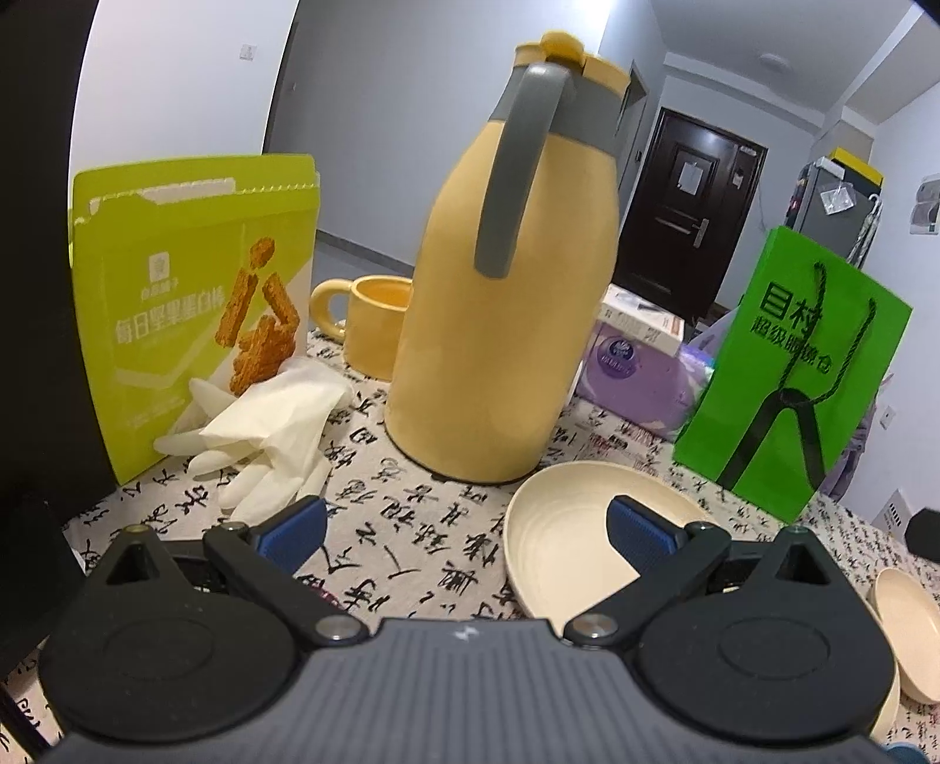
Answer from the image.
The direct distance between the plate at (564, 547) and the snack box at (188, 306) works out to 31.0 centimeters.
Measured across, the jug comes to 13.1 centimeters.
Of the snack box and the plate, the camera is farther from the plate.
